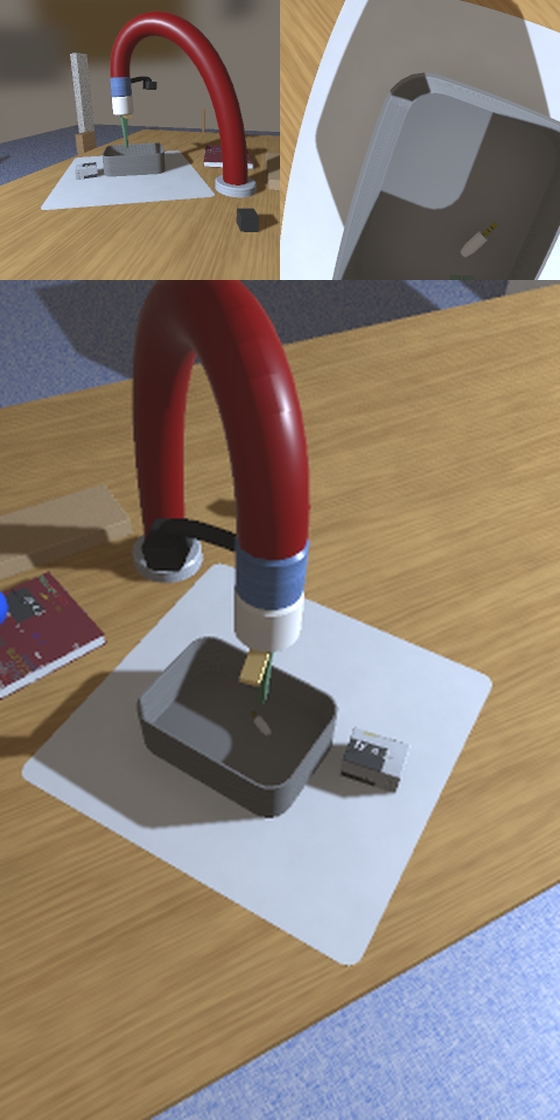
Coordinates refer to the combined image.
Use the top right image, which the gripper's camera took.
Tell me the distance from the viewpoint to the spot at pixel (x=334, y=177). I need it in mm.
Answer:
The depth is 248 millimetres.
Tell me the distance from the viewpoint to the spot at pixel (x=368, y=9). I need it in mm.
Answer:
The depth is 246 millimetres.
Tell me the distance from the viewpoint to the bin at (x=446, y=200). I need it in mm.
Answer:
The depth is 228 millimetres.
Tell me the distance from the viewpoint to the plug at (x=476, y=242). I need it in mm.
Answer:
The depth is 213 millimetres.
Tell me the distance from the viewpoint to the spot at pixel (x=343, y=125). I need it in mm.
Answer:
The depth is 247 millimetres.
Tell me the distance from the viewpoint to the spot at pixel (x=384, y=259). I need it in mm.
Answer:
The depth is 236 millimetres.
